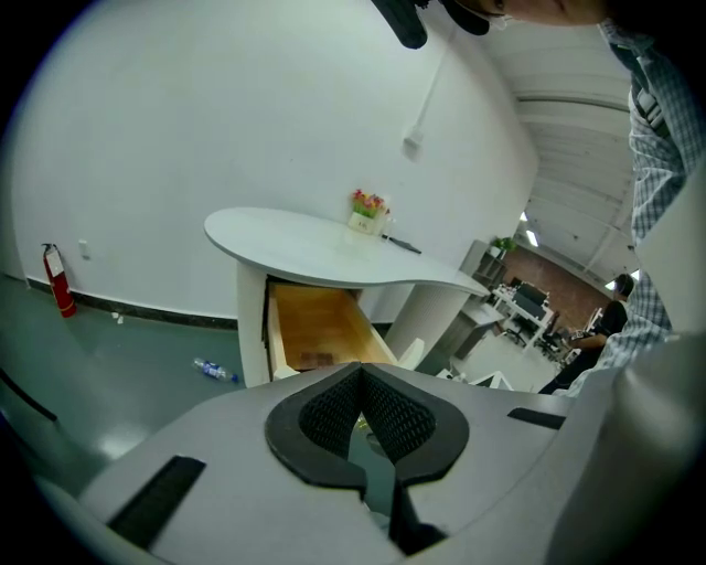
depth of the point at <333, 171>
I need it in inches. around 26.3 inches
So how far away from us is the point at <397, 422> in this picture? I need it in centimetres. around 6.4 centimetres
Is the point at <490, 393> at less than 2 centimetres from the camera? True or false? false
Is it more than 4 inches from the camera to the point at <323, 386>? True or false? false
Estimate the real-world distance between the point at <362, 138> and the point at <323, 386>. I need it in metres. around 0.904 metres
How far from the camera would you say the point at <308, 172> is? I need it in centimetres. around 63.5 centimetres
